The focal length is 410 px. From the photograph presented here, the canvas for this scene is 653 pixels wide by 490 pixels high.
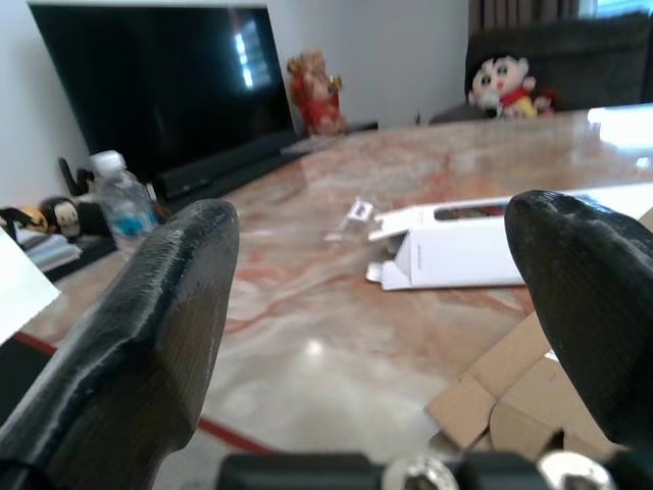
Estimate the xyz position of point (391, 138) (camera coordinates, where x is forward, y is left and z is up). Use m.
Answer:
(0.945, -0.154, 0.233)

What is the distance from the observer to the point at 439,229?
0.365 meters

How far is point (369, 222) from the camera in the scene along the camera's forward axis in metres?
0.496

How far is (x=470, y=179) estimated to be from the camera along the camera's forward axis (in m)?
0.575

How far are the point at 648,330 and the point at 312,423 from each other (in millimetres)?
207

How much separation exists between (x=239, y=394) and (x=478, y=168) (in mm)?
491

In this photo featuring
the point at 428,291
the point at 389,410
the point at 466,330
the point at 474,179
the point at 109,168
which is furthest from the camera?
the point at 474,179

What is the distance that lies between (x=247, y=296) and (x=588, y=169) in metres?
0.451

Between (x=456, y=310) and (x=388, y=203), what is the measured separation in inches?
10.34

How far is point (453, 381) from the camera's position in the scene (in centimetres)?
24.1

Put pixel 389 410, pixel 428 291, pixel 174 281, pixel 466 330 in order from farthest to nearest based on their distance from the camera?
1. pixel 428 291
2. pixel 466 330
3. pixel 389 410
4. pixel 174 281

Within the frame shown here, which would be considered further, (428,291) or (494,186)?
(494,186)

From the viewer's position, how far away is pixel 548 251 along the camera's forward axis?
82mm

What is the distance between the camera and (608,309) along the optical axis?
6.6 cm

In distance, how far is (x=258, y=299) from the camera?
377mm

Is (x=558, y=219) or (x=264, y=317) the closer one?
(x=558, y=219)

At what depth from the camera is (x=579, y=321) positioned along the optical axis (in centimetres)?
7.4

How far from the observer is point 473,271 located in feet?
1.068

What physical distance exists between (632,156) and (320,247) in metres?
0.428

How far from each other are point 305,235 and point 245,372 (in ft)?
0.764

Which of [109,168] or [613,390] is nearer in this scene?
[613,390]

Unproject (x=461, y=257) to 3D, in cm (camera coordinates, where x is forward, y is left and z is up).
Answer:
(33.8, -11.3, -1.4)

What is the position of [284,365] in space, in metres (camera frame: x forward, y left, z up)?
(0.287, 0.027, -0.087)
